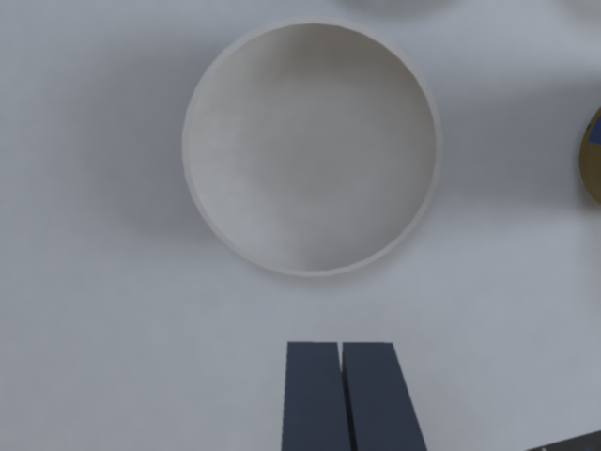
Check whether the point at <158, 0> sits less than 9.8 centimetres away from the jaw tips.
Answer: No.
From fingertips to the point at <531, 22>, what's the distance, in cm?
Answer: ~19.4 centimetres.
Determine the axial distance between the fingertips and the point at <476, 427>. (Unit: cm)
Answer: ~12.8 centimetres.
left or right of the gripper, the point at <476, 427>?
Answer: Right.
